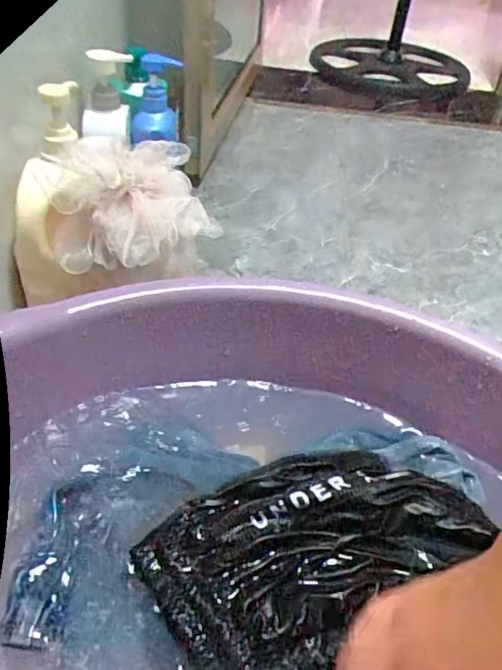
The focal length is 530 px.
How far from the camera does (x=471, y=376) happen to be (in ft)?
1.40

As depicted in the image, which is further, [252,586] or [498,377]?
[498,377]

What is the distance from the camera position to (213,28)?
2070mm

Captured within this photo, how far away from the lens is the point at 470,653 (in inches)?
10.35

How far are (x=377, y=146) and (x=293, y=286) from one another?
3.171 feet

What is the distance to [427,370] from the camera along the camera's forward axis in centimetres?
44.0

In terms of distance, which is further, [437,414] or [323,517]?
[437,414]

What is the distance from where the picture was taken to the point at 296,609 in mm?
332

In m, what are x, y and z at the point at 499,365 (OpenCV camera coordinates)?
(0.192, 0.023, 0.409)

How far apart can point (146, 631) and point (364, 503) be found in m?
0.16

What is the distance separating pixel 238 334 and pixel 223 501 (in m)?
0.15

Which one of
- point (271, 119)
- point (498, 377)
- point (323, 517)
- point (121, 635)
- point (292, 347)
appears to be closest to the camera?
point (121, 635)

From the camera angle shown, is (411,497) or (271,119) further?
(271,119)

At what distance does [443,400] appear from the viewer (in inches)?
17.46

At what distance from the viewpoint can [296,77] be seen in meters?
1.59

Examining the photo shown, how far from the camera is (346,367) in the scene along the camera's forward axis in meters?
0.46

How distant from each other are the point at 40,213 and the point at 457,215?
0.78 metres

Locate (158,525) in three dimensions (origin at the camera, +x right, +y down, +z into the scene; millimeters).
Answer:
(-66, 136, 378)

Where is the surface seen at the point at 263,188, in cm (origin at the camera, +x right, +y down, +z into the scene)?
(2.6, -29.7, 107.2)

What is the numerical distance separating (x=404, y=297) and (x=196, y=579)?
588mm

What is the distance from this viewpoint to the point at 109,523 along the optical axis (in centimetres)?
37.6

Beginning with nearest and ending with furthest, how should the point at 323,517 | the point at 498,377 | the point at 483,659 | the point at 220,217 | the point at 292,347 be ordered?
the point at 483,659 → the point at 323,517 → the point at 498,377 → the point at 292,347 → the point at 220,217

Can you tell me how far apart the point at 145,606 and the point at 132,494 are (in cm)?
8.4
